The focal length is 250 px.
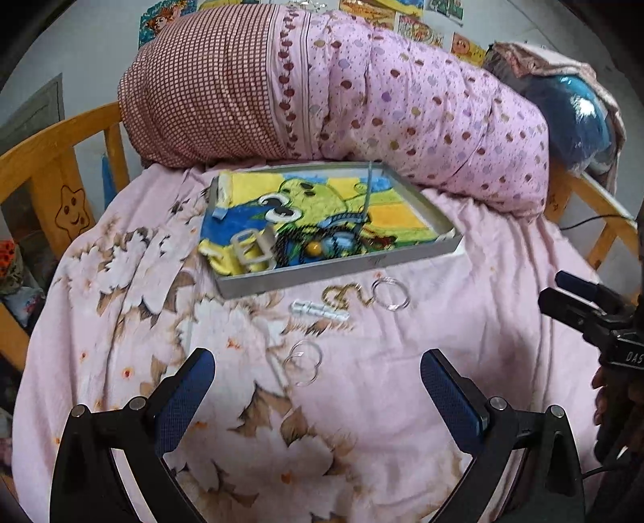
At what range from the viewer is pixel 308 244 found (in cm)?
29.2

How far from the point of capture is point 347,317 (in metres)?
0.25

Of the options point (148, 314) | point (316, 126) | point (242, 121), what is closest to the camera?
point (148, 314)

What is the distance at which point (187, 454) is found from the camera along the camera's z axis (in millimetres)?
132

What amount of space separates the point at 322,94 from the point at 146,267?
1.268 ft

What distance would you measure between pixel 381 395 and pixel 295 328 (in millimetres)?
100

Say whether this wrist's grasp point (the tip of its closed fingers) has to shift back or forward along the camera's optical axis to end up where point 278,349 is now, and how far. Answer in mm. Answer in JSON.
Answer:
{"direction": "forward", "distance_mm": 82}

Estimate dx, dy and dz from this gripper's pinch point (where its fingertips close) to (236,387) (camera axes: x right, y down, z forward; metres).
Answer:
(-0.066, 0.053, 0.051)

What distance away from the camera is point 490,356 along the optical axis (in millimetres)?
217

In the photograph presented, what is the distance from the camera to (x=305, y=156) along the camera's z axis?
47.3cm

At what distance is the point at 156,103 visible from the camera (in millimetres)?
297

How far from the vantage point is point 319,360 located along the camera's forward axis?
8.30 inches

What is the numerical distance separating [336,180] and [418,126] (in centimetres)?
19.6

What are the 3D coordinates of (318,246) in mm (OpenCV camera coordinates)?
(0, -40, 293)

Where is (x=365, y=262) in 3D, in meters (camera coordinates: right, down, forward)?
(0.055, -0.020, 0.283)

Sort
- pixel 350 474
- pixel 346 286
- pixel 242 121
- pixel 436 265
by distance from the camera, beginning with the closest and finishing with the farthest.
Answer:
pixel 350 474 → pixel 346 286 → pixel 436 265 → pixel 242 121

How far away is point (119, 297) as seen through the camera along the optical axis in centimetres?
20.7

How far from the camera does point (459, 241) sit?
13.04 inches

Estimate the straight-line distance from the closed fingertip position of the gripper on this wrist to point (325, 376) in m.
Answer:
0.08

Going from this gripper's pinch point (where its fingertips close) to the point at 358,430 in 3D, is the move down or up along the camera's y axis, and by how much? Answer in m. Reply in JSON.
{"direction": "down", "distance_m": 0.083}

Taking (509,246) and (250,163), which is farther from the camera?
(250,163)

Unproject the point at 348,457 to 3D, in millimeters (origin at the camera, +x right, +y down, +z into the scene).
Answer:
(23, 132, 149)

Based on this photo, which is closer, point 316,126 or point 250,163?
point 316,126

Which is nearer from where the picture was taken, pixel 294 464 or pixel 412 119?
pixel 294 464

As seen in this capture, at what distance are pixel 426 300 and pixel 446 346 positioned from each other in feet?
0.21

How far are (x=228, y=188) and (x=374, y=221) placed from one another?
24.3 centimetres

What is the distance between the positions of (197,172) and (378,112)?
39.1cm
